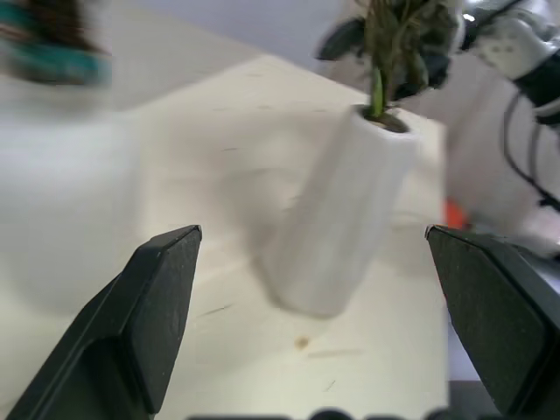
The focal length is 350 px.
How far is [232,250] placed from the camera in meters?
0.285

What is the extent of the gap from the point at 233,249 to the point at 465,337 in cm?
21.8

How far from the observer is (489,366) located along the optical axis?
74mm

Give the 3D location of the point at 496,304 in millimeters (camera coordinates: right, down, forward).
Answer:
(45, 19, 70)

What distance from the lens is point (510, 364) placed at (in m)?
0.067

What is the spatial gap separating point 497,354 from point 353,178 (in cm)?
13.3

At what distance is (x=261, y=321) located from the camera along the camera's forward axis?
242mm

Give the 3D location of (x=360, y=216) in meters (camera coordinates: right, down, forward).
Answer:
(0.048, 0.003, 0.206)

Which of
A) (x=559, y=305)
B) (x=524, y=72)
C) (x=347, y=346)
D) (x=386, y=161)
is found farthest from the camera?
(x=524, y=72)

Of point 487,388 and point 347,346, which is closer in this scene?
point 487,388

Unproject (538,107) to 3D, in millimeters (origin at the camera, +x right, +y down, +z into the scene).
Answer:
(268, -108, 354)

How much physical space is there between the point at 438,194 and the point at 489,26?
0.646 feet

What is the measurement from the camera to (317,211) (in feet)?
0.697

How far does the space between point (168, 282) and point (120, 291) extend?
0.039 feet

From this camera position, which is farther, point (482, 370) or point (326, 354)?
point (326, 354)

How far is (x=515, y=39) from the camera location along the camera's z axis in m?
0.327

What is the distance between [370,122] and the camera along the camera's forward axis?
7.37 inches

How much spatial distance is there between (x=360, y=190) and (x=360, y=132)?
3.2 cm

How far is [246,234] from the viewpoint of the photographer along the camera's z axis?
303mm

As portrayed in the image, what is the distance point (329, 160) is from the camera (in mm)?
203

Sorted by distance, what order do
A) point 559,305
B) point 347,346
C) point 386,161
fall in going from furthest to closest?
point 347,346, point 386,161, point 559,305

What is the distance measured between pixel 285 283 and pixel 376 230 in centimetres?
7.3

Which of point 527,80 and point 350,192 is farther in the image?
point 527,80
